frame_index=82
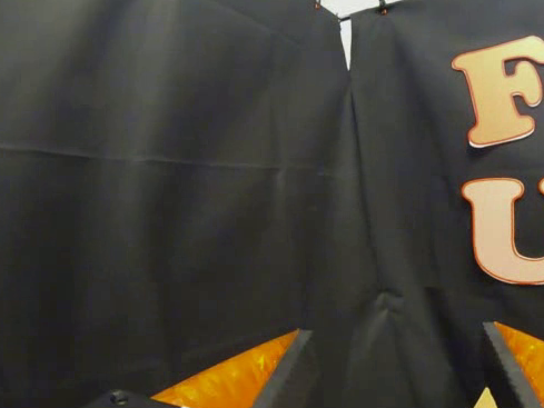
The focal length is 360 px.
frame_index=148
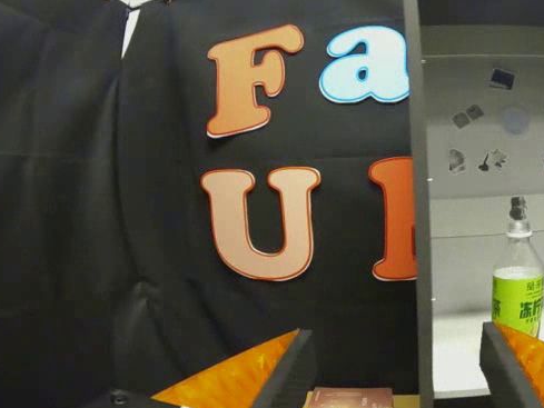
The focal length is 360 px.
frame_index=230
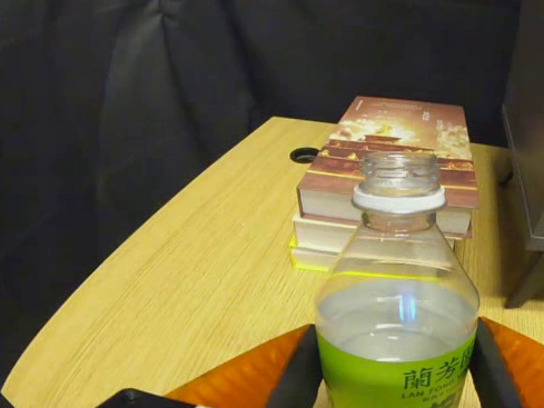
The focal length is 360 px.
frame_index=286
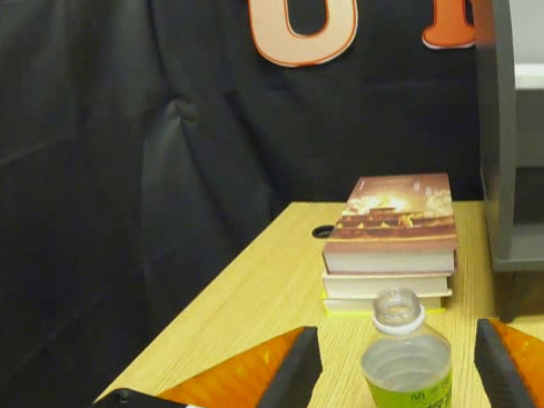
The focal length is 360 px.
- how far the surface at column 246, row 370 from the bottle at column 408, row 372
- 11.2 centimeters
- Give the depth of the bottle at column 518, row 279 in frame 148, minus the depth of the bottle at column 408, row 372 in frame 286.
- 14.1 centimeters
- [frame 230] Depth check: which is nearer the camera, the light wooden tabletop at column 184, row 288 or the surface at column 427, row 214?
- the surface at column 427, row 214
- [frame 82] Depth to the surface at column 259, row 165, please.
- 75.2 centimeters
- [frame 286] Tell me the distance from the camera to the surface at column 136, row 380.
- 43.0 centimeters
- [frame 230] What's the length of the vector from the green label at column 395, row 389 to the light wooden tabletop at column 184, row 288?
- 32.2 centimeters
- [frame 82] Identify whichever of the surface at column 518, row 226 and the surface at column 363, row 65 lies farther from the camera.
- the surface at column 363, row 65
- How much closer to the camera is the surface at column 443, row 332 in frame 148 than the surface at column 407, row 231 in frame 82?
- 45.8 centimeters
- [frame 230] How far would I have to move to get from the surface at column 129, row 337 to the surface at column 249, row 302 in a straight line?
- 14.5 centimeters
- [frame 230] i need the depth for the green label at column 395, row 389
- 10.7 centimeters
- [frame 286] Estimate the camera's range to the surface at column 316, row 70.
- 78.9 centimeters
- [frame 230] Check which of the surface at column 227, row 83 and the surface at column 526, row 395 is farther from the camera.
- the surface at column 227, row 83
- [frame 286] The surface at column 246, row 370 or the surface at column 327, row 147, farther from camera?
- the surface at column 327, row 147
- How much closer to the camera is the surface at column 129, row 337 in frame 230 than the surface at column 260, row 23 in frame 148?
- 57.5 centimeters
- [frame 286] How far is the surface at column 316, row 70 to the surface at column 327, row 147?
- 21.8 centimeters
